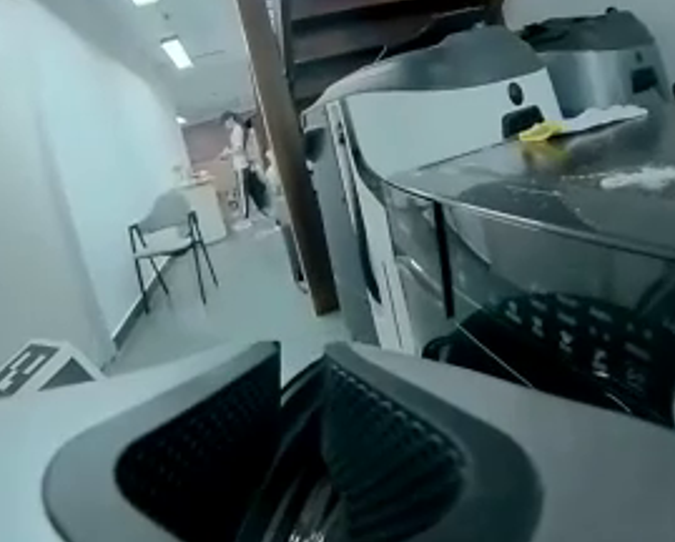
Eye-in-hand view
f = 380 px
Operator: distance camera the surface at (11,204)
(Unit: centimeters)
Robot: 128 cm
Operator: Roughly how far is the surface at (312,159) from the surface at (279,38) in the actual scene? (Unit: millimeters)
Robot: 837 mm
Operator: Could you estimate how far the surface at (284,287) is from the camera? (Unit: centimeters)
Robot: 249 cm
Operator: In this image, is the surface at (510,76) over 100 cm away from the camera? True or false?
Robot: false
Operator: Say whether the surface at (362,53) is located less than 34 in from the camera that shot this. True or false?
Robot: false
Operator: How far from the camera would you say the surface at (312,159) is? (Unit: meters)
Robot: 1.12 m
